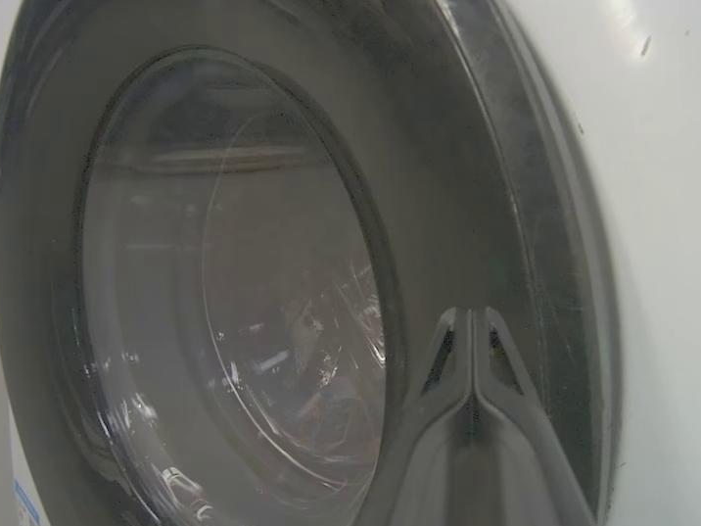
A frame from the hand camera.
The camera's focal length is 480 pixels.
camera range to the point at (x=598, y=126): 4.6in.
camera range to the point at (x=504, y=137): 4.2in.
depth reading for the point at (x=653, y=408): 4.6in.
